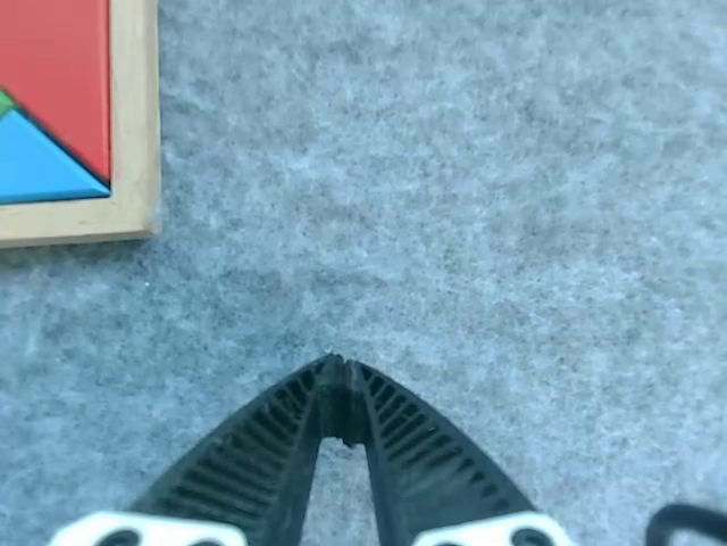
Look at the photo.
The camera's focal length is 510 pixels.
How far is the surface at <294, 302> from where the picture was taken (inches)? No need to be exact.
5
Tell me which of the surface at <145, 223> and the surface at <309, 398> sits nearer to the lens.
surface at <309, 398>
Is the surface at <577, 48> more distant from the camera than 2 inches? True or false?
True.
